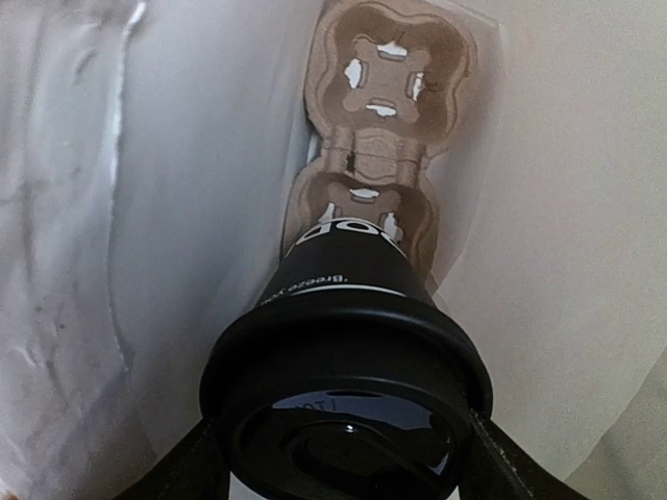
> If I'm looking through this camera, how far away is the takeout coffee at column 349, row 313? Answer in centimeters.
Approx. 8.0 cm
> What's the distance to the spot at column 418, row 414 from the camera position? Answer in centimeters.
Approx. 7.6 cm
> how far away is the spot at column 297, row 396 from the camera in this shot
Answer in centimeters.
Approx. 7.4 cm
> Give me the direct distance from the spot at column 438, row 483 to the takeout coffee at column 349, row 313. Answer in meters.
Approx. 0.057 m
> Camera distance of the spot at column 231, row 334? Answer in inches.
Approx. 3.3 in
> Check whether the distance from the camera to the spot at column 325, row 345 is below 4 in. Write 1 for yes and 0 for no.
1
